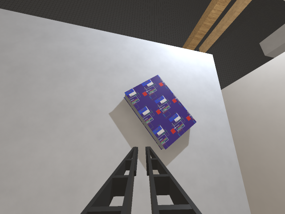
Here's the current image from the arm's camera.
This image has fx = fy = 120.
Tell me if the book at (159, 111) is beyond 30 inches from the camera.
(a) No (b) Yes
(a) No
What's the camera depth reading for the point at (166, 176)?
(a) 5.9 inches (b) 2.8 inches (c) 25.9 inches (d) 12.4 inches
(b) 2.8 inches
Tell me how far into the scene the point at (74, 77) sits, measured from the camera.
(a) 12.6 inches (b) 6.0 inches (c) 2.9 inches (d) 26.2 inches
(a) 12.6 inches
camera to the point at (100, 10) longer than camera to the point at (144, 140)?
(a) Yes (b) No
(a) Yes
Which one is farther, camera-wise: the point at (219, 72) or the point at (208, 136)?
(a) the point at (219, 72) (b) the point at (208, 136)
(a) the point at (219, 72)
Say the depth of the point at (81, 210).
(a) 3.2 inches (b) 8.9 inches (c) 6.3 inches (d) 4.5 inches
(b) 8.9 inches
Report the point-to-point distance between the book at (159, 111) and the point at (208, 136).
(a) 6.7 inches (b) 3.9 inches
(a) 6.7 inches
